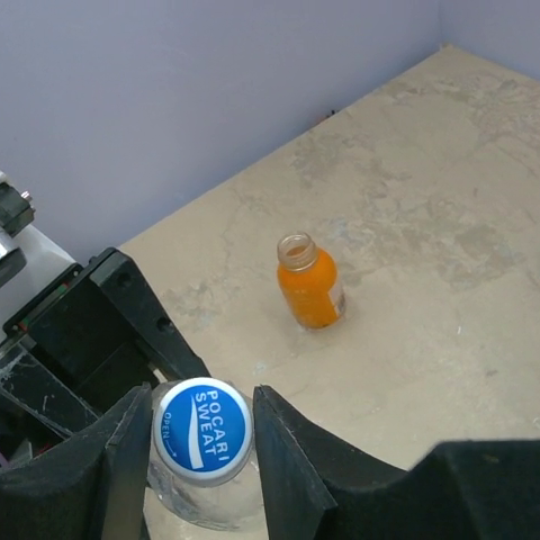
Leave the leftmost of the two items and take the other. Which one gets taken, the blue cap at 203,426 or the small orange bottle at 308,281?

the small orange bottle

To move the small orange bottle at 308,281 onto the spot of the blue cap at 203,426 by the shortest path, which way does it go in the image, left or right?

left

